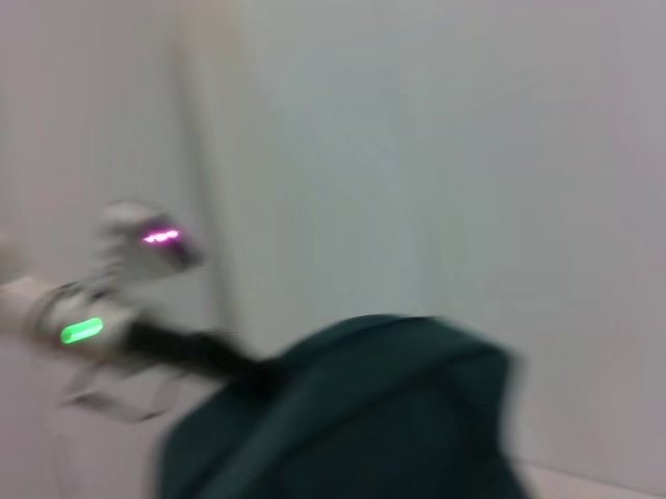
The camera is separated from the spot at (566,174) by 21.2 inches.
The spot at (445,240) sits 27.1 inches from the camera.
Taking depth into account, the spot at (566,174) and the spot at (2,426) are 49.5 inches apart.
